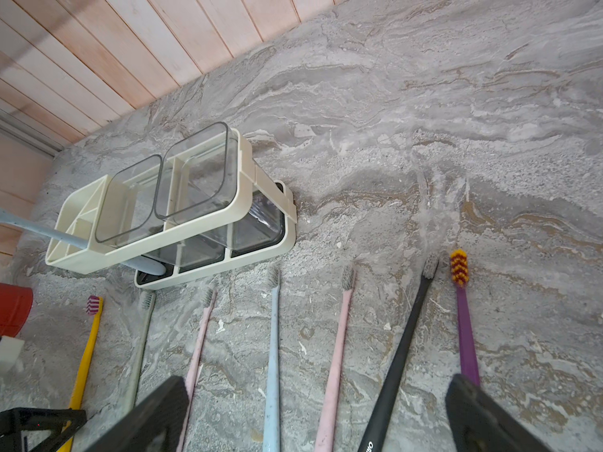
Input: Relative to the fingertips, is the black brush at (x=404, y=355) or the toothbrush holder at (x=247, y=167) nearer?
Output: The black brush.
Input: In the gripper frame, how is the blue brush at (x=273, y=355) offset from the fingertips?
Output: Left by 4.5 cm, then down by 12.2 cm, then forward by 12.2 cm.
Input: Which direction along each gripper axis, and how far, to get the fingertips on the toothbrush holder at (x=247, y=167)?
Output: Left by 6.4 cm, then up by 3.4 cm, then forward by 17.1 cm.
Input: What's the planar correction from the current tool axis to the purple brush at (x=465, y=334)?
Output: Right by 11.1 cm, then down by 6.6 cm.
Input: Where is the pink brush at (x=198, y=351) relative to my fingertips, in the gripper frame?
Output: Left by 13.3 cm, then down by 14.9 cm, then forward by 15.0 cm.
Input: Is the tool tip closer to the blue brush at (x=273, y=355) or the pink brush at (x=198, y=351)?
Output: The blue brush.
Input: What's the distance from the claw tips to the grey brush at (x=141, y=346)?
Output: Roughly 33.6 cm.
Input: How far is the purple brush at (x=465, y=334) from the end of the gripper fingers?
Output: Roughly 15.8 cm.
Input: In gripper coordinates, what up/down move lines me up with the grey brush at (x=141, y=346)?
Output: Down by 17.6 cm.
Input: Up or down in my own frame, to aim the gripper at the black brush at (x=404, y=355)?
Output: Down.
